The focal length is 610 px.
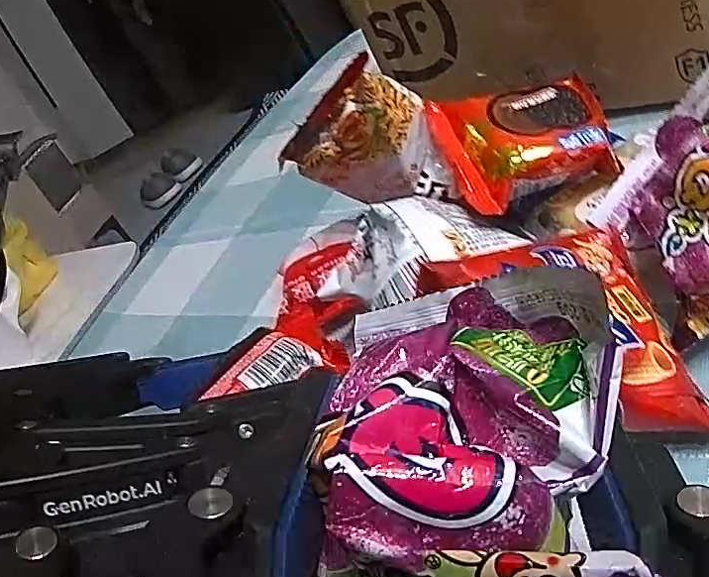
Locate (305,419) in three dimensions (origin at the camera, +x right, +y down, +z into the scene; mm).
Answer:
(-9, 22, 102)

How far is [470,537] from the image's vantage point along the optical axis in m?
0.081

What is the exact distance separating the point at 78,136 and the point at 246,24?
1558 millimetres

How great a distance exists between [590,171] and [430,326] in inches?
6.23

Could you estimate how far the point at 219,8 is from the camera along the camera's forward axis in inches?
97.06

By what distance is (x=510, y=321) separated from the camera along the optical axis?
10.7 cm

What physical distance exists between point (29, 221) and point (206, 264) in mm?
1200

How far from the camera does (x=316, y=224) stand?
0.393 m

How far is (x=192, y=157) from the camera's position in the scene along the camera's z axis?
245.4cm

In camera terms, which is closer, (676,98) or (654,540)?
(654,540)

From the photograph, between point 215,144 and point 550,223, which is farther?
point 215,144

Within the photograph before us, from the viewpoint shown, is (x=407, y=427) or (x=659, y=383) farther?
(x=659, y=383)

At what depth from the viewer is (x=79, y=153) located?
138.22 inches

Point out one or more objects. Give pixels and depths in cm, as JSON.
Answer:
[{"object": "cardboard box", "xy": [553, 10], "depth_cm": 28.2}, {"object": "purple bag", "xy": [454, 446], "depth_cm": 9.0}]

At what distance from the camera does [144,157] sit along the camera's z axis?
3059mm

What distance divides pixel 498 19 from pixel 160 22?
2818mm

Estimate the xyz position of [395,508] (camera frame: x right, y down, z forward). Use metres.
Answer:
(0.005, 0.032, 0.085)

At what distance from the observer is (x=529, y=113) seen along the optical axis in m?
0.243
